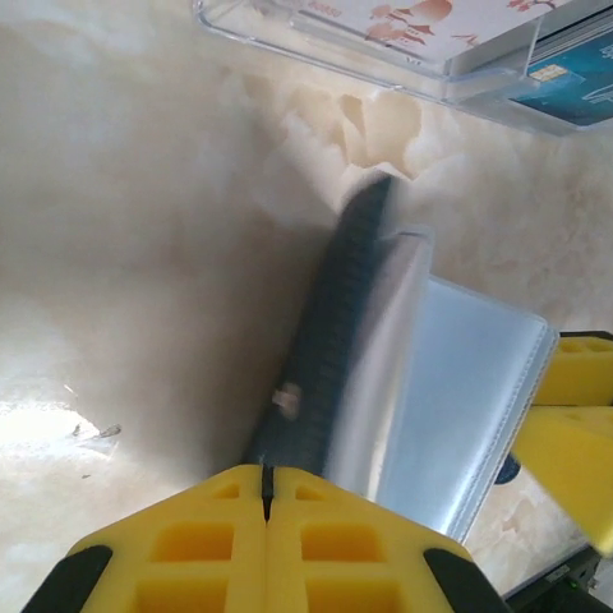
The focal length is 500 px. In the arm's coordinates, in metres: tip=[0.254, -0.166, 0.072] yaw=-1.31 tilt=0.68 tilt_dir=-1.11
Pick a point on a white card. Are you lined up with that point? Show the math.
White card: at (434, 31)
Going straight down, the gripper lands at: (133, 379)
Gap right in the image ≈ 0.092 m
Gap up in the image ≈ 0.093 m
Image right, in the arm's axes = (cos(yaw), sin(yaw)) = (cos(-1.31), sin(-1.31)) = (0.258, -0.966)
Image up, in the arm's axes = (-sin(yaw), cos(yaw)) = (0.966, 0.258)
Move = gap right · image right + gap up · image up = 0.092 · (0.258, -0.966) + 0.093 · (0.966, 0.258) = (0.114, -0.065) m
Goal = tip + move = (0.254, -0.166) + (0.114, -0.065) = (0.368, -0.231) m
Distance to move = √(0.114² + (-0.065)²) = 0.131 m
Lined up (within 0.02 m)? 0.131 ≥ 0.02, so no
